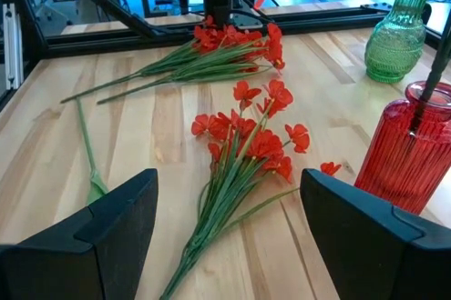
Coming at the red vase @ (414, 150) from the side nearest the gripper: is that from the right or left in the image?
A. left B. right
A
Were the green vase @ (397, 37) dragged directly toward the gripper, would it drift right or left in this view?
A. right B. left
B
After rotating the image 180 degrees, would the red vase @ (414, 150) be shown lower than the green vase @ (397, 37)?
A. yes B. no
B
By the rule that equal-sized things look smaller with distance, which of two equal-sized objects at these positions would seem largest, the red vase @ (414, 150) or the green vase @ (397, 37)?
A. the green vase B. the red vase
B
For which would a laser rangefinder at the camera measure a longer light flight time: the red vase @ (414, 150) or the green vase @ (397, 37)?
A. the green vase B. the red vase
A
